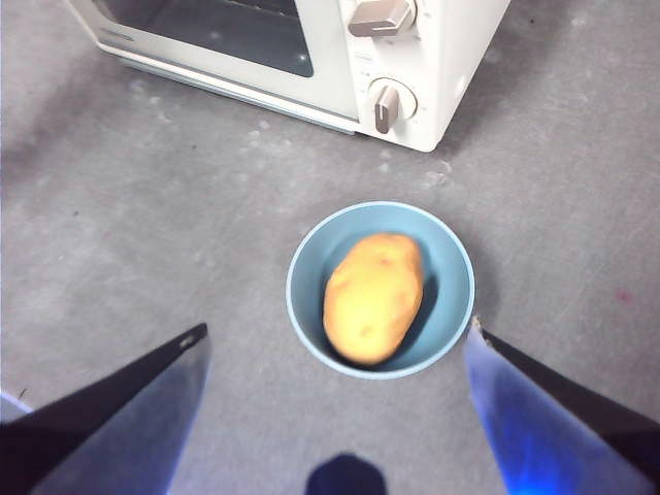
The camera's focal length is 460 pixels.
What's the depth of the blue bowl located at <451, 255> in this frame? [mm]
315 mm or so.

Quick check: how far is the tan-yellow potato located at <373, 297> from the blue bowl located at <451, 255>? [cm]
approx 6.4 cm

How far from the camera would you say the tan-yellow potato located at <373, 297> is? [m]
That's 0.294 m.

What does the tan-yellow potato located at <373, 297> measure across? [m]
I'd put it at 0.062 m.

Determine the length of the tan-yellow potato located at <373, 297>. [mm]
Roughly 93 mm at its longest.

